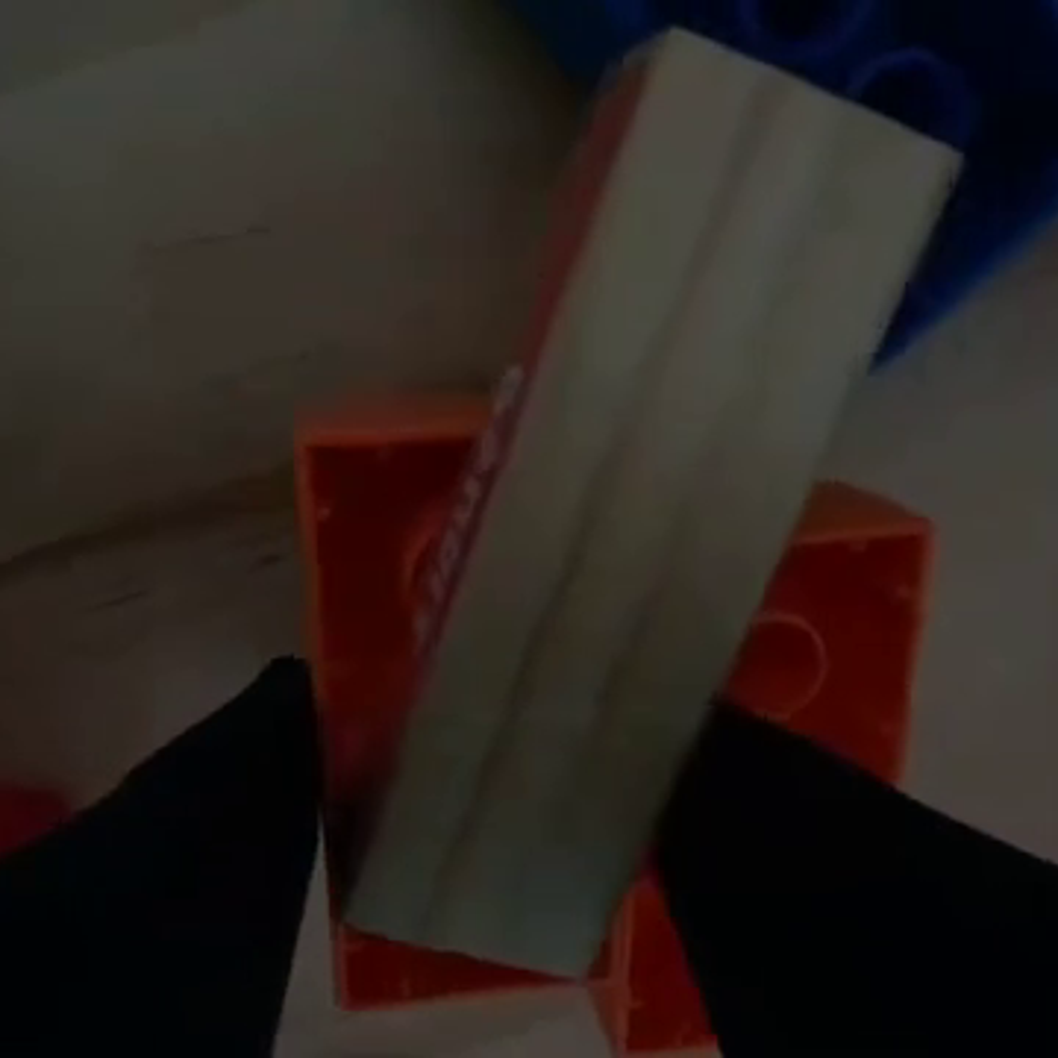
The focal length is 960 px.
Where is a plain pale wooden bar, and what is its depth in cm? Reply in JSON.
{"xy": [653, 504], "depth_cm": 7.5}
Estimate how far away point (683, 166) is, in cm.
7.0
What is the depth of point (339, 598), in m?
0.090
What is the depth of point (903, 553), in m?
0.095
